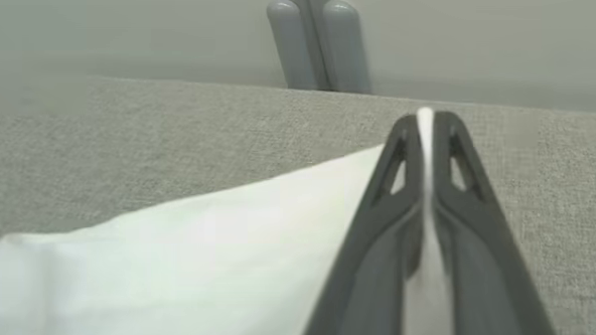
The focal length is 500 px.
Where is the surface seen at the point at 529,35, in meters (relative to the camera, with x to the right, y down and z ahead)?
(0.238, -0.135, 0.470)

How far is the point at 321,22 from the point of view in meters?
0.545

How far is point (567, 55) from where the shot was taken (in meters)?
0.471

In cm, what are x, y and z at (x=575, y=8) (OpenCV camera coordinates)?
(27.0, -15.3, 43.0)

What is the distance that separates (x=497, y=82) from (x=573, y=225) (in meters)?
0.374

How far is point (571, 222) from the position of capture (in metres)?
0.194

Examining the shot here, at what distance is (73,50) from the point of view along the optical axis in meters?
0.713

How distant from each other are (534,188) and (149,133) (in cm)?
19.8

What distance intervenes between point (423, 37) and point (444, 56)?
0.112ft

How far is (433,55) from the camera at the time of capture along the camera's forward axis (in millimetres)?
531

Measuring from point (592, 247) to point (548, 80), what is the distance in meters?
0.378

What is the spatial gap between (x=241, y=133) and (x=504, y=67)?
36.1 cm

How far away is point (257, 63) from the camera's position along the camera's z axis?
2.069 feet

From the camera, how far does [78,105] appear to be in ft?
1.024

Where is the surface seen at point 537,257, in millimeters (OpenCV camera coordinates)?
(93, 36, 187)

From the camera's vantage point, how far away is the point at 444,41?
51.3 cm

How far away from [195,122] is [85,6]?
0.447m

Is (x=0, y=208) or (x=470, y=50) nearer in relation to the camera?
(x=0, y=208)

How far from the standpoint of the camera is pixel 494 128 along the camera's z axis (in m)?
0.242
